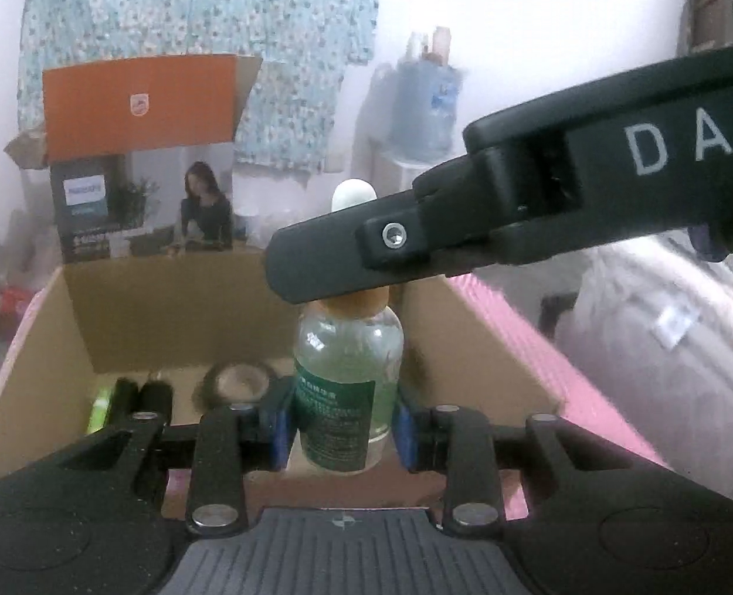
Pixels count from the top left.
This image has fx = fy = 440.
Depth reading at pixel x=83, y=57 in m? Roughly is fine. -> 1.13
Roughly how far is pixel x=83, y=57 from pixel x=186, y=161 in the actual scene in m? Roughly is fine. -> 0.82
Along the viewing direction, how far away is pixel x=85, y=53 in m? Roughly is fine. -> 1.13
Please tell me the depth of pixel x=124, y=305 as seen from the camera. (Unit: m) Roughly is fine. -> 0.32
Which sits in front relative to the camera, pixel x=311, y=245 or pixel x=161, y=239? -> pixel x=311, y=245
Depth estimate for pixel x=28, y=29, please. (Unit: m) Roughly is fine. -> 0.98
